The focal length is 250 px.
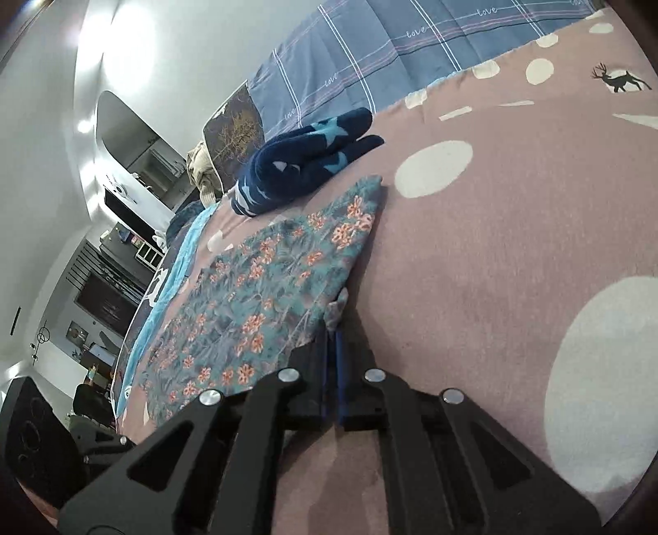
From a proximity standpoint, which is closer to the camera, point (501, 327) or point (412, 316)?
point (501, 327)

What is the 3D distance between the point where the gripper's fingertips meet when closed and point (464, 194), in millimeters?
111

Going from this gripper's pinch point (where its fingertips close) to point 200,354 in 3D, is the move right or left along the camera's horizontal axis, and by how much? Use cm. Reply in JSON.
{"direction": "left", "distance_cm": 13.8}

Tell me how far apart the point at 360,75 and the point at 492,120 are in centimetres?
69.4

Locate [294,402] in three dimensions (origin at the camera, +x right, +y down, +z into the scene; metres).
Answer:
(-0.010, 0.041, 0.064)

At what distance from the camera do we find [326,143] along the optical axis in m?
0.313

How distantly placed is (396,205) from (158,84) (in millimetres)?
1965

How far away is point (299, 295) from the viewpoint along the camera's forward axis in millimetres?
165

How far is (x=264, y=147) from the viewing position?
304mm

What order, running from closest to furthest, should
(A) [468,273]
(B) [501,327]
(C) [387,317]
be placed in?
(B) [501,327]
(A) [468,273]
(C) [387,317]

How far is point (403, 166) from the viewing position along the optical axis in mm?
197

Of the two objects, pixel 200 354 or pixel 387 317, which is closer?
pixel 387 317

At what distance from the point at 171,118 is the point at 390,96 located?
5.347 feet

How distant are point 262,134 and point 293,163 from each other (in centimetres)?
90.5

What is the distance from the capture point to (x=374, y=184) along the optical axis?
194mm

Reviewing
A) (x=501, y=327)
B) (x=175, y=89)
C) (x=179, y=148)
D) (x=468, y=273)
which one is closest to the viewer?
(x=501, y=327)

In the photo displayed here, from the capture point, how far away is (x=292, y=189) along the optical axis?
31.1cm

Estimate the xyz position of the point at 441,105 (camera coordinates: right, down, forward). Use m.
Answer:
(0.233, -0.323, 0.415)

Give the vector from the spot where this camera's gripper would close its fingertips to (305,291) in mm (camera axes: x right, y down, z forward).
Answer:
(-17, -16, 33)

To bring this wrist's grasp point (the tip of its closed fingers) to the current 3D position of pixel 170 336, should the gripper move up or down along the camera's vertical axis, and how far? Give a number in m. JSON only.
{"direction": "down", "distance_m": 0.091}

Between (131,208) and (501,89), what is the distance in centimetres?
405.0

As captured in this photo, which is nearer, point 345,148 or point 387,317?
point 387,317

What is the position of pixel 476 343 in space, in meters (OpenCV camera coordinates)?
(0.057, 0.032, 0.082)

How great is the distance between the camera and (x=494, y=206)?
0.110m

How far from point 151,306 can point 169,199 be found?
3178mm

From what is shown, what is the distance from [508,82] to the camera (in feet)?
0.927

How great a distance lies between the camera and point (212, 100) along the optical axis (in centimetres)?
115.6
